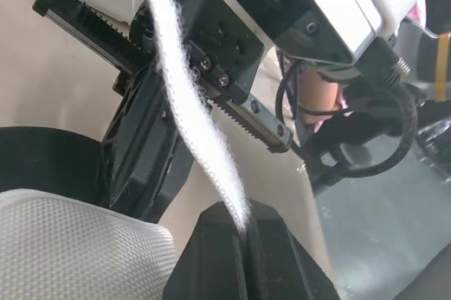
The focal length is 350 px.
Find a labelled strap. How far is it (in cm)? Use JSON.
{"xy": [441, 85], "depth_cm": 27.3}
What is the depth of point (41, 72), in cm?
19.9
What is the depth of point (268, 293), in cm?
6.0
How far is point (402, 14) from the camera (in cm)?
9.9
